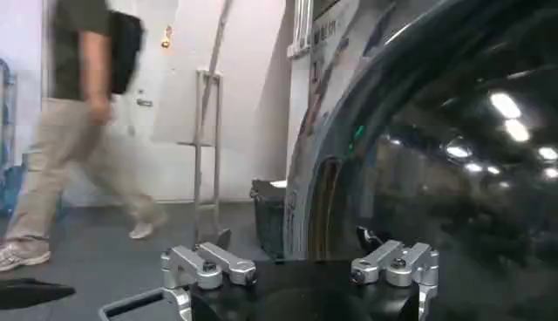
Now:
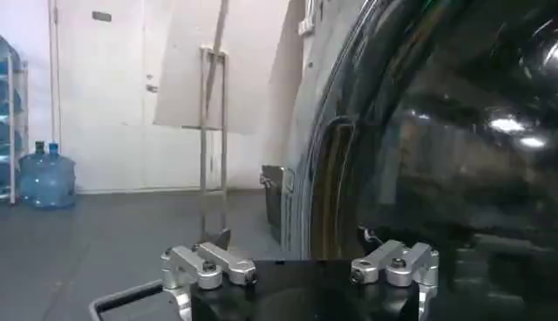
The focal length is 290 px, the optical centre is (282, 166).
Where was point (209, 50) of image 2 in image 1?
[205, 72]
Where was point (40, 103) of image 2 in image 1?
[29, 115]
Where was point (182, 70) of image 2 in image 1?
[180, 90]
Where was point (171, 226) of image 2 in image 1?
[161, 239]
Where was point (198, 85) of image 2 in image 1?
[194, 105]
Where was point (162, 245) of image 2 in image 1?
[154, 257]
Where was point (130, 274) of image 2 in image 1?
[124, 285]
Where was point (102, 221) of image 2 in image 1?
[91, 234]
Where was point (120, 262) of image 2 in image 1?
[113, 275]
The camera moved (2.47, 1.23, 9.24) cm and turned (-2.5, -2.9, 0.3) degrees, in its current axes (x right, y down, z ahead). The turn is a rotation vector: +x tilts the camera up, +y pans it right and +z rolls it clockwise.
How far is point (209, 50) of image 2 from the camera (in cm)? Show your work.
Same point in image 1: (205, 72)
Lens distortion: small
With the camera's turn undone = (205, 72) rotated by (2.5, 2.9, -0.3) degrees = (219, 59)
Shift in x = 219 − 209 = 10 px
Pixels from centre = 219 − 282 = -63 px
Depth = (focal length × move right − pixels from centre × move ahead) ÷ shift = (290 × 2.47 − (-63) × 9.24) ÷ 10 = (716.3 − (-582.12)) ÷ 10 = 1298.42 ÷ 10 = 129.8 cm
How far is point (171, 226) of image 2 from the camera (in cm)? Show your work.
Same point in image 1: (161, 239)
Lens distortion: small
With the camera's turn undone = (161, 239) rotated by (2.5, 2.9, -0.3) degrees = (179, 225)
Shift in x = 179 − 171 = 8 px, too small to triangulate
Depth ≈ 202.5 cm
